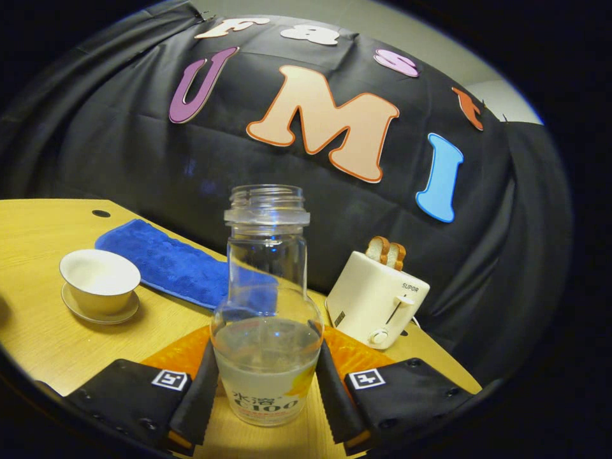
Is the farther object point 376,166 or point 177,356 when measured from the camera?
point 376,166

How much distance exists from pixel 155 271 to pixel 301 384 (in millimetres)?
311

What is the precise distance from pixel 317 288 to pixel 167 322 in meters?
0.420

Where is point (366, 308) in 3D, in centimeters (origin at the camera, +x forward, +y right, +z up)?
(30.1, 11.3, -15.2)

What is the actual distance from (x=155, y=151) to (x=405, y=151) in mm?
721

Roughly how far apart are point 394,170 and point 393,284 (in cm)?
33.5

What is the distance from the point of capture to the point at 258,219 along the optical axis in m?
0.080

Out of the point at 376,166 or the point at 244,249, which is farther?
the point at 376,166

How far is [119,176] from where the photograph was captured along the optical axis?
1.135 feet

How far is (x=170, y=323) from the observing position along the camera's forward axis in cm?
17.2

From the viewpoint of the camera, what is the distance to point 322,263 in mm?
494

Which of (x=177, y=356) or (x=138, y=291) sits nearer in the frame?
(x=177, y=356)

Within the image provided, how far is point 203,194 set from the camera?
0.442m

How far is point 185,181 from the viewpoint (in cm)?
42.7

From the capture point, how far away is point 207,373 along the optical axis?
58mm

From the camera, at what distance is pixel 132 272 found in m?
0.157

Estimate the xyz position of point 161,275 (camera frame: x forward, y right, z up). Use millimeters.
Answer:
(249, -241, -86)

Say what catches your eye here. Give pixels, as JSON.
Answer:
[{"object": "uncapped water bottle", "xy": [267, 306]}]
